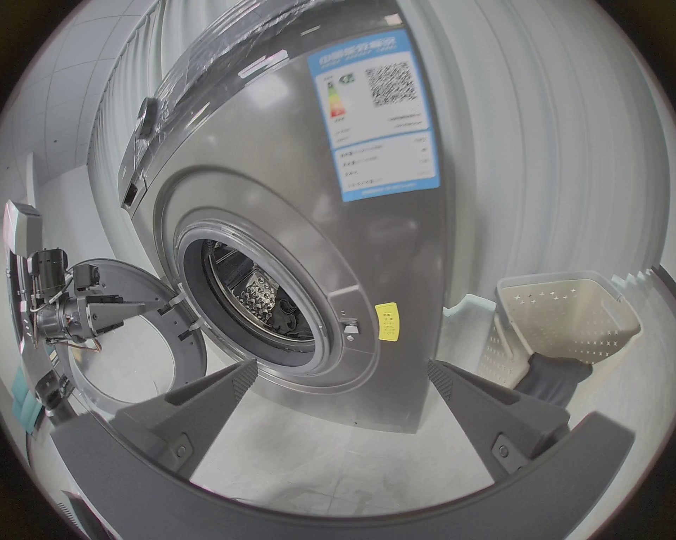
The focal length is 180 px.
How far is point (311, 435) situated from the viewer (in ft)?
1.435

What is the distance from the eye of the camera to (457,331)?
2.074ft

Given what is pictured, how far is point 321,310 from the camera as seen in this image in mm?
209

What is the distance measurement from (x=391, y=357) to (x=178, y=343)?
455 millimetres

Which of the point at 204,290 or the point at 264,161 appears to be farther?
the point at 204,290

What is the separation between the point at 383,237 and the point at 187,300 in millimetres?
452

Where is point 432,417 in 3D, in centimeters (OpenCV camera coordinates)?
(27.4, 42.8, 40.4)

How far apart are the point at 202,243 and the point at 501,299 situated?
2.033 ft

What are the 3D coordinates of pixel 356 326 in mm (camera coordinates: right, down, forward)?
(21, 63, 200)

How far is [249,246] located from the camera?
187 millimetres

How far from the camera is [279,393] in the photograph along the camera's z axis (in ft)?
1.488

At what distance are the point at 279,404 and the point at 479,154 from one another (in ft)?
3.686

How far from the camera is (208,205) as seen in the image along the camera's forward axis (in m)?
0.182

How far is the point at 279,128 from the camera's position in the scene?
4.28 inches

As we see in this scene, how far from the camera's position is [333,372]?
283mm

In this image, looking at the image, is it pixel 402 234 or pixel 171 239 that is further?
pixel 171 239

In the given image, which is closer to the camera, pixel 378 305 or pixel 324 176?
pixel 324 176

